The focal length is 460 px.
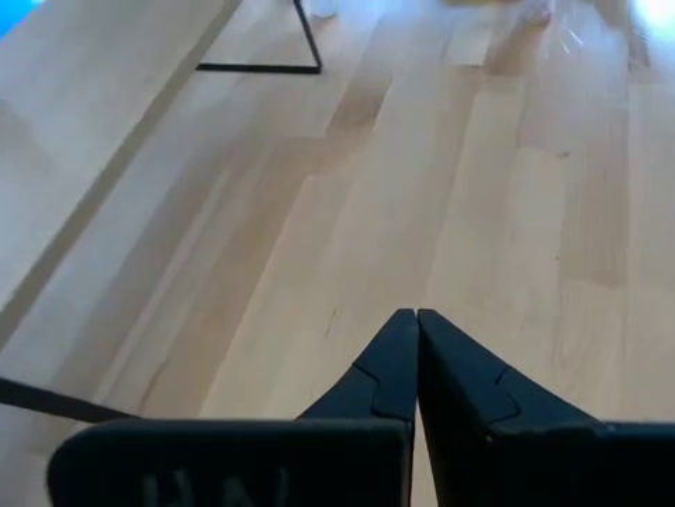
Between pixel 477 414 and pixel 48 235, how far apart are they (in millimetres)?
271

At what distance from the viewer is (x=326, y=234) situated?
40.5cm

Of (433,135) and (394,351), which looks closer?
(394,351)

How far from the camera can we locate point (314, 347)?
1.150 feet

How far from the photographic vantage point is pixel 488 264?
35.2 centimetres

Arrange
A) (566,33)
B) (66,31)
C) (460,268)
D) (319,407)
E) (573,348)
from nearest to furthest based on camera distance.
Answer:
(319,407) → (573,348) → (460,268) → (66,31) → (566,33)

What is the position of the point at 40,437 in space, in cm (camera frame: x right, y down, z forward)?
(-22.9, 14.2, 36.6)

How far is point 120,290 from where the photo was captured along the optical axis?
0.426 m

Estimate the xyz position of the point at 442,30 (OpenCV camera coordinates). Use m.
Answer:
(0.124, -0.262, 0.526)

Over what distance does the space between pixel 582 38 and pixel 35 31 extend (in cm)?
52.2

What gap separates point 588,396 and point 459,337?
0.828 ft

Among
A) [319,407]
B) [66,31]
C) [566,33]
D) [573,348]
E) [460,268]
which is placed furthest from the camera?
[566,33]

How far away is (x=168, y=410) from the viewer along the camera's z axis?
35.2 centimetres

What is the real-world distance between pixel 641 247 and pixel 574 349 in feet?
0.335

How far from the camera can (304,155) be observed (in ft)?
1.526

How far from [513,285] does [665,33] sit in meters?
0.342

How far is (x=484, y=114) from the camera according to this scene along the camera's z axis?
438mm

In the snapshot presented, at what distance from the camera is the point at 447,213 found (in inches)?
15.23

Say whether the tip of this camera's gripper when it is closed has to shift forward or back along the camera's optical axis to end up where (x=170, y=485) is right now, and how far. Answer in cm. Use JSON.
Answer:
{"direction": "back", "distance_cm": 7.1}

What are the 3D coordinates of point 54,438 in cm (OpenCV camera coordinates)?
(-21.6, 14.2, 36.2)

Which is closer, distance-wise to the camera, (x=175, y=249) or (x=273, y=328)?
(x=273, y=328)

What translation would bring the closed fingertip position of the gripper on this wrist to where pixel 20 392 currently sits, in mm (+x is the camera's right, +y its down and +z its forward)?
(-189, 55, 148)

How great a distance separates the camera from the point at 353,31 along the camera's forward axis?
22.17 inches

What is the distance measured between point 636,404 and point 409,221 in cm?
21.4

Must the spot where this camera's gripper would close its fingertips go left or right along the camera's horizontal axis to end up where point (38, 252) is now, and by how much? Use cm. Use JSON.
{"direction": "left", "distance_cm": 17.9}

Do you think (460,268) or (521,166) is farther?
(521,166)

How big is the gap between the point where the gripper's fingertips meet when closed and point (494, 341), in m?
0.234
